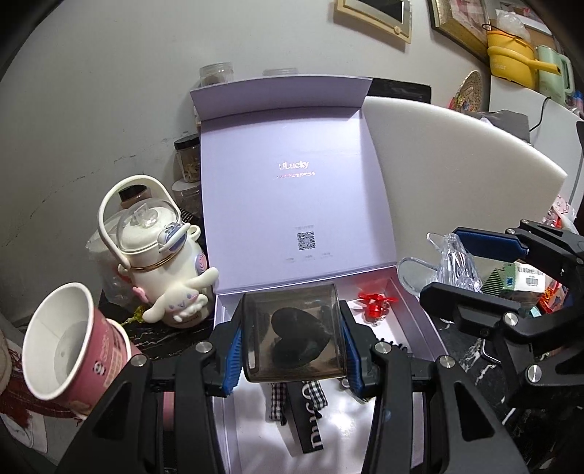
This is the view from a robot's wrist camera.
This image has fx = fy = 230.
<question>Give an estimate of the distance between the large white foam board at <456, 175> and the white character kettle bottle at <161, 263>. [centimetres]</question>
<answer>32.1 cm</answer>
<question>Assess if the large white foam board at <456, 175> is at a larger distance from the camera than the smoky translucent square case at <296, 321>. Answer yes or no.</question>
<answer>yes</answer>
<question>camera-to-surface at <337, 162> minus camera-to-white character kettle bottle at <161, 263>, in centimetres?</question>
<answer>6.1 cm</answer>
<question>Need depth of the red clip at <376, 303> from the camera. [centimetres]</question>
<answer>26.2 cm</answer>
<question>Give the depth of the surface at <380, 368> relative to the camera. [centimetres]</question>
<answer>7.0 cm</answer>
